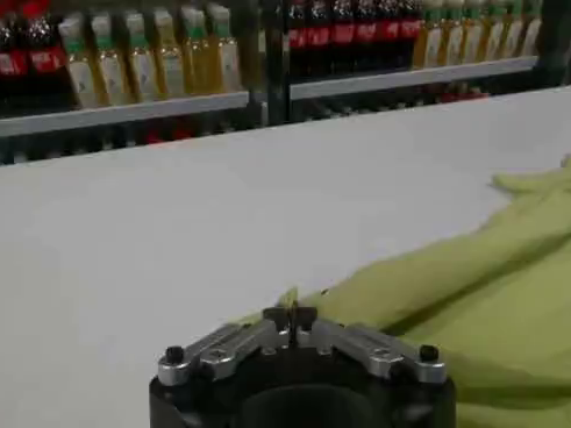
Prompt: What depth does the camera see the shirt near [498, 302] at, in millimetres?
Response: 260 mm

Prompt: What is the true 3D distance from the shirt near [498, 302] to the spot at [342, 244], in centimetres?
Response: 11.6 cm

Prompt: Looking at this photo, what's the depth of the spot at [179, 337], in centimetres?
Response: 23.3 cm

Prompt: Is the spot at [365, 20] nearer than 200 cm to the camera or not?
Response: yes

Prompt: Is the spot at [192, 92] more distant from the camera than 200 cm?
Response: no

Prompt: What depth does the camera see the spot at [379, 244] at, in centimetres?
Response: 31.7 cm

